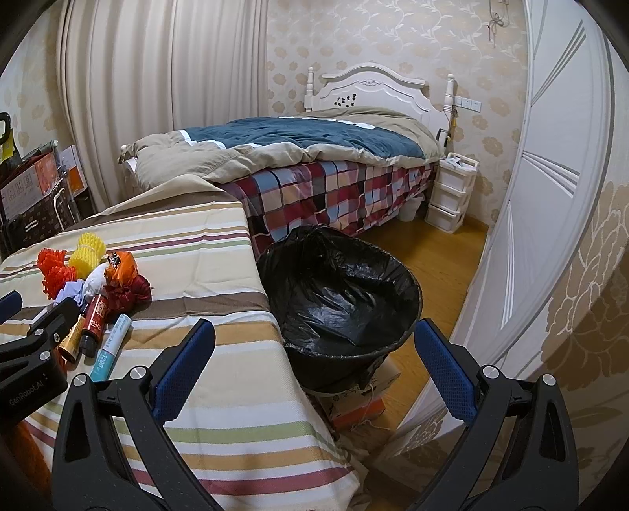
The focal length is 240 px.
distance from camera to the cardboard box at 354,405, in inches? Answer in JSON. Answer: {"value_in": 20.8}
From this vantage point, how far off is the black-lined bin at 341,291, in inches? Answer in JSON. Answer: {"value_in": 18.5}
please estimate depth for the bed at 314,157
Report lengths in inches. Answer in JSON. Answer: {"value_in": 29.1}
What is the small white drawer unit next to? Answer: The bed with the white headboard
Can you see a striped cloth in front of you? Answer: Yes, on the left
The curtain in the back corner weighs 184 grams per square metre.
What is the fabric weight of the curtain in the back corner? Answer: The curtain's fabric weighs 184 grams per square metre.
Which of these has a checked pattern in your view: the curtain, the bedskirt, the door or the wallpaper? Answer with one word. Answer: Bedskirt
